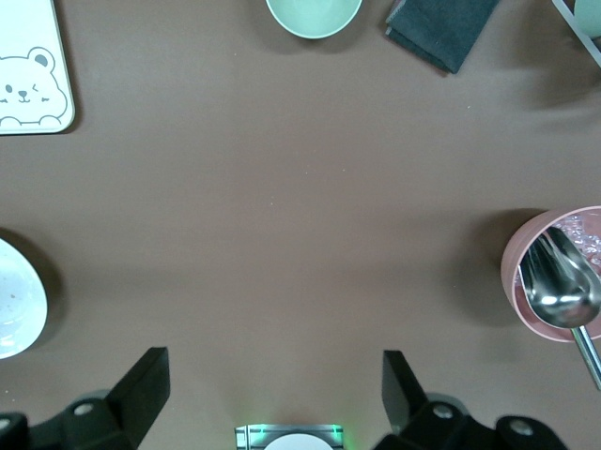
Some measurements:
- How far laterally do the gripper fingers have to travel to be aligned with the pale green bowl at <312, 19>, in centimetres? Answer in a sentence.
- It's 2.6 centimeters right.
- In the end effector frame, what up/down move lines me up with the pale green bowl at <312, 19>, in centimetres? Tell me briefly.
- Estimate: 29.2 centimeters up.
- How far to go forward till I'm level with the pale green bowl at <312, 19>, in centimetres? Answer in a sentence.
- That'd be 34.0 centimeters.
